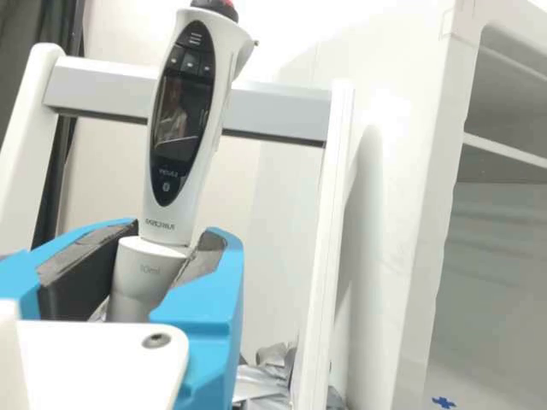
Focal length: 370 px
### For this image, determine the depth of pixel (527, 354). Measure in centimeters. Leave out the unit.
48.3

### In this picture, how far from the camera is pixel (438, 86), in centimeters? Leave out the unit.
29.4

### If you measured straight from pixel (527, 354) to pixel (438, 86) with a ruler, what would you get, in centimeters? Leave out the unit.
39.4

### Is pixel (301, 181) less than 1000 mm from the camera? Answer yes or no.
Yes.

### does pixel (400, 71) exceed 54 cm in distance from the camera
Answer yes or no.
No.

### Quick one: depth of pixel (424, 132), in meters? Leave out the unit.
0.299

